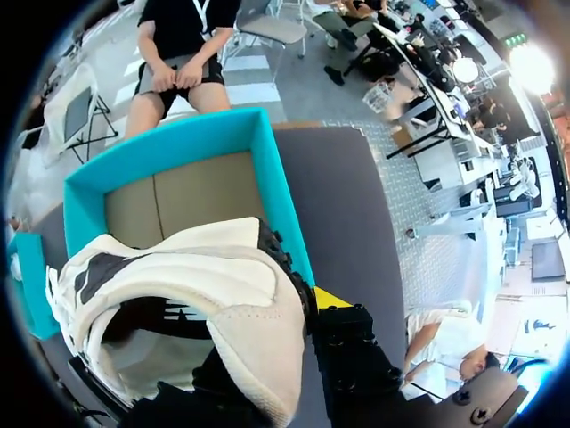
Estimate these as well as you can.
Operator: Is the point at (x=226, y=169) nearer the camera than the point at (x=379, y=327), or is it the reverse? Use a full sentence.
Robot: Of the point at (x=226, y=169) and the point at (x=379, y=327), nearest the camera position is the point at (x=226, y=169).
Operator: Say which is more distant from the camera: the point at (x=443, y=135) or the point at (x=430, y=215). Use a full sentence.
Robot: Between the point at (x=443, y=135) and the point at (x=430, y=215), the one lying at greater depth is the point at (x=430, y=215).
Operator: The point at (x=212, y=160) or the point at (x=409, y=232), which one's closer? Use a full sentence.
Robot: Of the point at (x=409, y=232) and the point at (x=212, y=160), the one in front from the camera's view is the point at (x=212, y=160).
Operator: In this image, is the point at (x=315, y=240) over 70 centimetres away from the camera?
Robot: No
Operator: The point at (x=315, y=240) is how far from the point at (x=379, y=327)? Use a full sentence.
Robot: A straight line from the point at (x=379, y=327) to the point at (x=315, y=240) would be 32 centimetres long.
